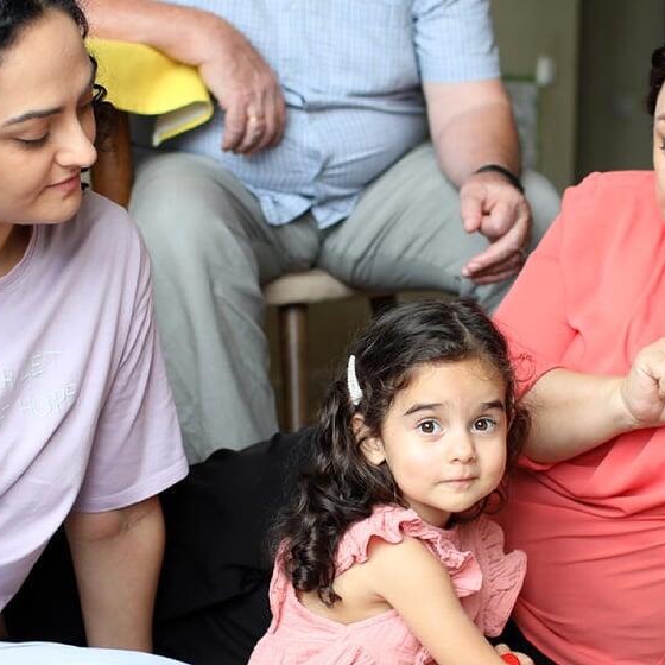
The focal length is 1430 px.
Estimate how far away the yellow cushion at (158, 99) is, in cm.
226.8
